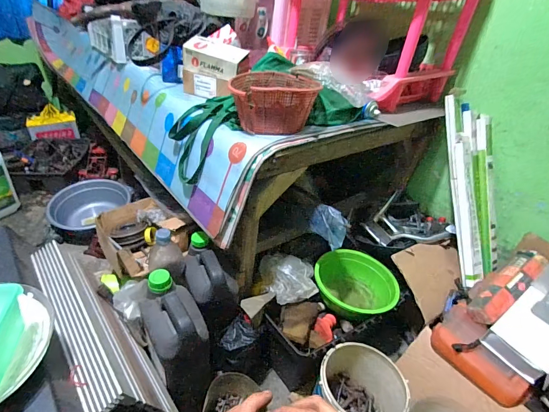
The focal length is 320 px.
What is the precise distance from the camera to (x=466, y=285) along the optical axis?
927 mm

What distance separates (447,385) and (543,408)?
174 mm

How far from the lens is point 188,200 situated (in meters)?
0.781

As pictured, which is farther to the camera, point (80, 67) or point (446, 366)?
point (80, 67)

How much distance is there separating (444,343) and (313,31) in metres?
1.033

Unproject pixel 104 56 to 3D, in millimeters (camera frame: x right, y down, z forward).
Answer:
(-673, -588, 1223)

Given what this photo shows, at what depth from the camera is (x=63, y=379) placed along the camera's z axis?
1.480 feet

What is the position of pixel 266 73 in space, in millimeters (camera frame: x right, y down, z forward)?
(-23, -313, 761)

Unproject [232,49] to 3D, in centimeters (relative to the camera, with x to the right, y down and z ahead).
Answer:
(-11.5, -41.7, 85.3)

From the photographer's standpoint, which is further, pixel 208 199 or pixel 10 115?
pixel 10 115

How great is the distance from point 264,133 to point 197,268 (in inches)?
14.14

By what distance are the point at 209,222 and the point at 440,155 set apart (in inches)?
30.87

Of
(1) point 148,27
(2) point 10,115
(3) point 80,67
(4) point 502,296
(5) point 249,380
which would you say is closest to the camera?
(5) point 249,380

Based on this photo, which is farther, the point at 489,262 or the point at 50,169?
the point at 50,169

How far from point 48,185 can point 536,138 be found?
1.766 metres

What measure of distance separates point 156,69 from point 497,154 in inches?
41.45

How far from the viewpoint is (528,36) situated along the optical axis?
0.852 metres

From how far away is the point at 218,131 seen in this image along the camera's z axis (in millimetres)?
704

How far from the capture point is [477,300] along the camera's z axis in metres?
0.828

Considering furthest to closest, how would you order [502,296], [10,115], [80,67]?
[10,115] > [80,67] > [502,296]

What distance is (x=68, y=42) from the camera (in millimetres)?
1577

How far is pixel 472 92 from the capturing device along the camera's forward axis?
967 millimetres

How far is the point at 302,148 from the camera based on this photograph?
27.40 inches
